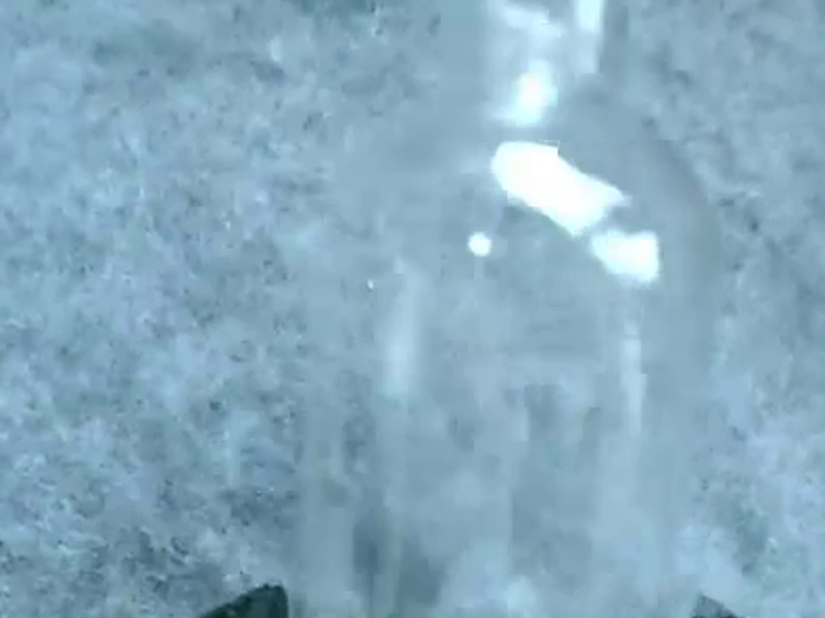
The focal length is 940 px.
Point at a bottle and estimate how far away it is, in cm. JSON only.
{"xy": [510, 278], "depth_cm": 16.5}
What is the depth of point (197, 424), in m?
0.193
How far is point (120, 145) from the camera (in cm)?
19.3
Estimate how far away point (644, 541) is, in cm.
16.9
